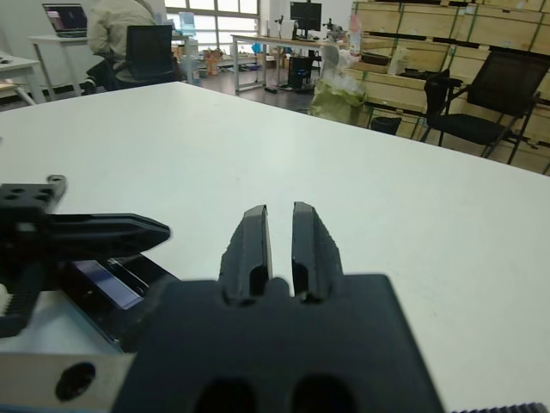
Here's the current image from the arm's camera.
- point (x=64, y=295) or point (x=414, y=69) nearer camera: point (x=64, y=295)
- point (x=521, y=315) distance from viewpoint: 8.5 in
- range to point (x=420, y=144): 22.4 in
- farthest of point (x=337, y=27) and point (x=422, y=227): point (x=337, y=27)
- point (x=337, y=27) / point (x=414, y=69) distance: 56.1 in
